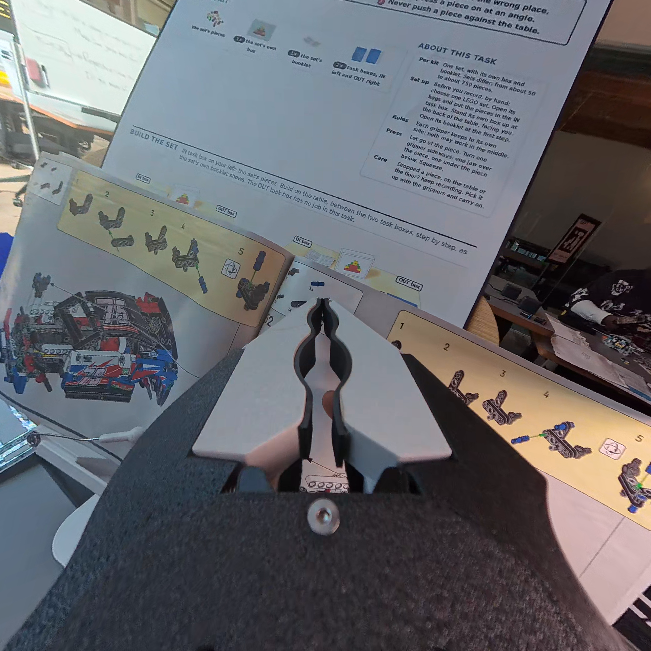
Is the printed instruction booklet seen at (117, 317) less than 40 cm out from the lens? Format: JSON -> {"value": true}
Give me the direct distance from the point at (645, 331) to the printed instruction booklet seen at (117, 317). In cm, please. Format: JSON -> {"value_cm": 237.6}
Range to the point at (632, 109), in cm? Format: JSON -> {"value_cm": 260.3}
When you look at this photo, can you tell me which of the two, the point at (645, 331) or the point at (0, 402), is positioned farther away from the camera that took it? Format: JSON -> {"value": "point at (645, 331)"}
Where along the depth axis is the point at (596, 52), counting from the camera, in cm? Format: JSON -> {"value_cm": 225.0}
Tell me the distance from the viewpoint to the point at (13, 489). In cm, please. Format: JSON -> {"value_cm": 30.1}
How much distance separates the camera from the point at (436, 354), in cm? Format: JSON -> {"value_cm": 14.9}
